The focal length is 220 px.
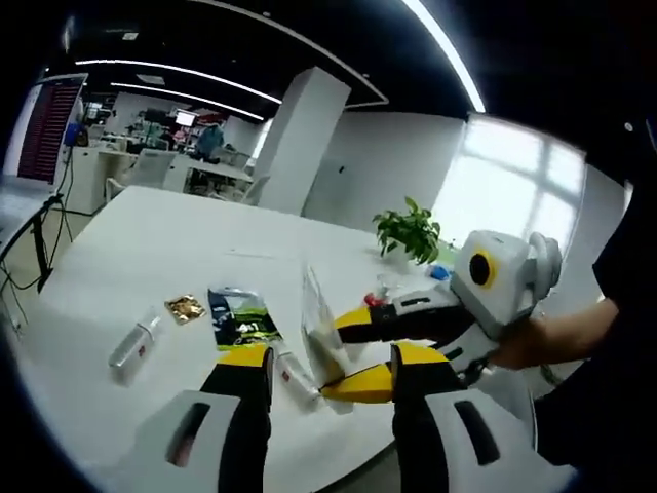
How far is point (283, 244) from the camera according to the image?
2.629 feet

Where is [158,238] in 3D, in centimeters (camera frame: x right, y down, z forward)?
(-48.0, -2.3, 45.7)

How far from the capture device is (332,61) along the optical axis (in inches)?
89.32

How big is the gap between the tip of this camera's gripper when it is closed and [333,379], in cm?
3.5

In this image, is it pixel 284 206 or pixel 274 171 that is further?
pixel 284 206

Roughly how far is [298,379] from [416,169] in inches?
117.72

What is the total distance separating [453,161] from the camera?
7.663ft

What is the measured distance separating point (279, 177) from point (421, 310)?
10.110 ft

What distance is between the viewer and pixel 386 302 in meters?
0.342

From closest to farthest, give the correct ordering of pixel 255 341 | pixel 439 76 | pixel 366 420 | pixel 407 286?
pixel 366 420, pixel 255 341, pixel 407 286, pixel 439 76

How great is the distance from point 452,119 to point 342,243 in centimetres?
265.1

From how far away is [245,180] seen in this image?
2.327 meters

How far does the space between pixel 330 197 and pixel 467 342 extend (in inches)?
149.20

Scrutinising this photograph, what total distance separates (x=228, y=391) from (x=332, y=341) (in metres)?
0.070

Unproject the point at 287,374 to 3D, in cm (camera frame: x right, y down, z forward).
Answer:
(-6.4, 18.0, 26.6)

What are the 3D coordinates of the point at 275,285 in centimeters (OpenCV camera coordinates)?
(-14.3, 9.4, 52.3)

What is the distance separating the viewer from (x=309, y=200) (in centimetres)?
417.2

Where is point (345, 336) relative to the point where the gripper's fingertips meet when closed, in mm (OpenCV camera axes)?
(12, 23, 44)

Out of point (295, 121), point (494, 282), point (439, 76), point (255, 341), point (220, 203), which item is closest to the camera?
point (494, 282)

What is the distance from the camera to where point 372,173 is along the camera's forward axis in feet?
10.574

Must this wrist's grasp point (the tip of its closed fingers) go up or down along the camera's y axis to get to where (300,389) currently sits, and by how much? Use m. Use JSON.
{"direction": "down", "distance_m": 0.141}

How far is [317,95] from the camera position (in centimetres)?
260.8

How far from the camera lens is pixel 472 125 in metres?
2.113

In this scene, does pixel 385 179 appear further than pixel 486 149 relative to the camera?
Yes

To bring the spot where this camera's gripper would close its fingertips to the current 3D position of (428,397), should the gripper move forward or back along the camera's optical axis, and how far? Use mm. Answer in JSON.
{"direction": "back", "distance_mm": 68}

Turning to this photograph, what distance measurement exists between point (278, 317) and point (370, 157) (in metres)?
3.335
